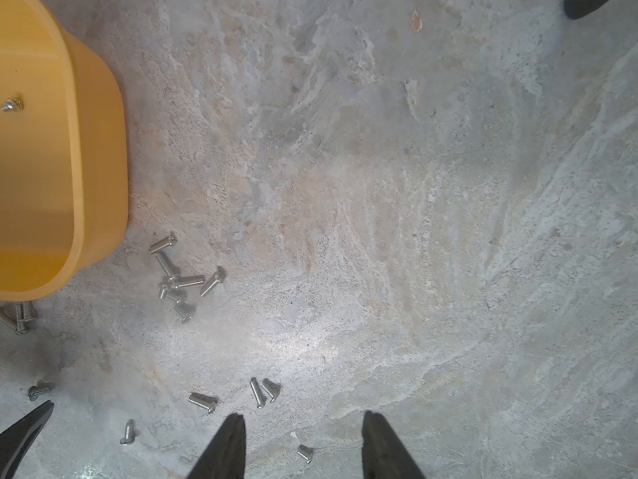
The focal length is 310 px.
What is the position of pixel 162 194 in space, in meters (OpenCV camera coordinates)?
(-0.121, -0.032, 0.233)

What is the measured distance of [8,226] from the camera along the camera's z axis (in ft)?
0.776

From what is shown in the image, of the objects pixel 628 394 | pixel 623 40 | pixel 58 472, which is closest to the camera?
pixel 623 40

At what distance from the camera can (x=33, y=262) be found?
0.223 m

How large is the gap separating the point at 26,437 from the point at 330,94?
13.11 inches

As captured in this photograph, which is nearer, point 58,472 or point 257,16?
point 257,16

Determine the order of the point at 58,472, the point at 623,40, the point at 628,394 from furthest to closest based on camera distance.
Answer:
the point at 58,472
the point at 628,394
the point at 623,40

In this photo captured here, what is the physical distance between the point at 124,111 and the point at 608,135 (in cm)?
34.0

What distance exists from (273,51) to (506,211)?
19.6 cm

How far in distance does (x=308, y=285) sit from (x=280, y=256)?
0.099ft

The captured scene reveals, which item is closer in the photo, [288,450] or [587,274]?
[587,274]

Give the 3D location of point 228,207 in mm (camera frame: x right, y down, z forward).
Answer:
(-70, -22, 234)

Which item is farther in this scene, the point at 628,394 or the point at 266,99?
the point at 628,394

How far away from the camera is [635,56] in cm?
21.4

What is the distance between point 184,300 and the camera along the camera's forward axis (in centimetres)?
24.5

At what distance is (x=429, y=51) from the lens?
0.215 m

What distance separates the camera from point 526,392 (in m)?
0.252

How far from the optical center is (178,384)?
10.14 inches

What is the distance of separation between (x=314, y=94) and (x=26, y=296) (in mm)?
219

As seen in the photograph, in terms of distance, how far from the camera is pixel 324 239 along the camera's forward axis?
23.6 cm

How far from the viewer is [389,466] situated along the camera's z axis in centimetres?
7.0

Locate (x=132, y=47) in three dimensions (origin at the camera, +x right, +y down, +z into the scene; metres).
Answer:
(-0.133, -0.127, 0.217)

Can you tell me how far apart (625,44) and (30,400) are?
0.528 m
